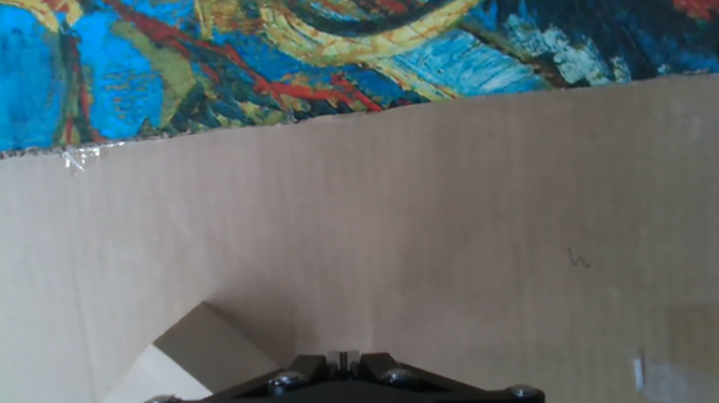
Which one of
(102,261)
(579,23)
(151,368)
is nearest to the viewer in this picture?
(151,368)

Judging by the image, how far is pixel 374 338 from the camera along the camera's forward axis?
0.280 meters

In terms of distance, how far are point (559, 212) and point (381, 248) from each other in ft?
0.281

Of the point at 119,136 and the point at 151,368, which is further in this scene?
the point at 119,136

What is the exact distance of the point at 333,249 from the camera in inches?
10.92

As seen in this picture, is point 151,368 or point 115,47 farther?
point 115,47

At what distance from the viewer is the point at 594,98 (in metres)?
0.265

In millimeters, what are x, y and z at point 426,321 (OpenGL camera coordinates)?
(33, -59, -278)

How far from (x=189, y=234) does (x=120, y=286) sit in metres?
0.045

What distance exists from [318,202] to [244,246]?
4.3 cm

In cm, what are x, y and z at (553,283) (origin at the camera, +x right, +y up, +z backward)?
(9.2, -3.9, -27.3)

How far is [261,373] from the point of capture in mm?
266

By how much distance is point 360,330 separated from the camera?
28.0 centimetres

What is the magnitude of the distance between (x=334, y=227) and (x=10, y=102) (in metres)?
0.173

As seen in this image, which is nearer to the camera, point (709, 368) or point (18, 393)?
point (709, 368)

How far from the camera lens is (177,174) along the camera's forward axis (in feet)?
0.917

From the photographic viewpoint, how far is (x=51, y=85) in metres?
0.282

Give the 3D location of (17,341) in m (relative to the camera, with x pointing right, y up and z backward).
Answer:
(-0.176, -0.072, -0.292)

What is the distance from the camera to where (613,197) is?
268 mm

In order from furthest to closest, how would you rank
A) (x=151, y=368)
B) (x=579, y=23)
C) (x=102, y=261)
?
(x=102, y=261) > (x=579, y=23) > (x=151, y=368)

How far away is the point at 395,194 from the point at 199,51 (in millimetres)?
117

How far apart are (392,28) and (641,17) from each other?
0.371 ft

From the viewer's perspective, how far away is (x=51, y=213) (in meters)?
0.285
